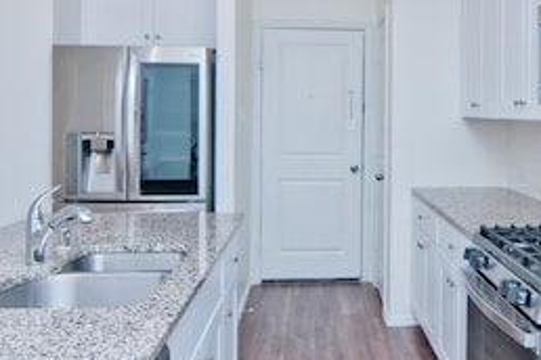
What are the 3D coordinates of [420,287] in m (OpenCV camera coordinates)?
(0.91, 0.64, 3.60)

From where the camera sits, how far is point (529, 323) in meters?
1.70

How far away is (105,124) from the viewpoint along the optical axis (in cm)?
365

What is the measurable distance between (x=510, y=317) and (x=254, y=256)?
3.19 meters

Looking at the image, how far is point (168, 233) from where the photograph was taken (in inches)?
98.6

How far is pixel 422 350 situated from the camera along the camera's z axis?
11.6ft

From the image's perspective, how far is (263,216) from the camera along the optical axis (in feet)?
16.1

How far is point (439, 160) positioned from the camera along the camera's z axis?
382 centimetres

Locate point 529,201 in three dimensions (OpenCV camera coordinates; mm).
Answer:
(1457, 125, 3231)

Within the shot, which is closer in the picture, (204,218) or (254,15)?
(204,218)

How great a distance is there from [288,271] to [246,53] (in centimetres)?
179

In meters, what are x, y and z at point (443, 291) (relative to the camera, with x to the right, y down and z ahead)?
(0.88, 0.56, 3.00)

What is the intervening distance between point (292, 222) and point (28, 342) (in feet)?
11.9

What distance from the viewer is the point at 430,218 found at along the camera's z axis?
3.27 m

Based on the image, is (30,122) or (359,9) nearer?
(30,122)

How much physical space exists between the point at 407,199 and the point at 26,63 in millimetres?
2437

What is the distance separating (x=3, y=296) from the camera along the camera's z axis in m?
1.88

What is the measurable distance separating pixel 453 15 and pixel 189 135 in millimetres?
1825

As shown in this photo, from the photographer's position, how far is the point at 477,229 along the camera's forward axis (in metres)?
2.49

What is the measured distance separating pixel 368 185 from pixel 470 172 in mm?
1132

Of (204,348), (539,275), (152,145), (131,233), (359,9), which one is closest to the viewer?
(539,275)

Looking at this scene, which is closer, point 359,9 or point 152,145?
point 152,145

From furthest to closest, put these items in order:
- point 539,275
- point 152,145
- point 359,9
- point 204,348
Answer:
point 359,9 → point 152,145 → point 204,348 → point 539,275
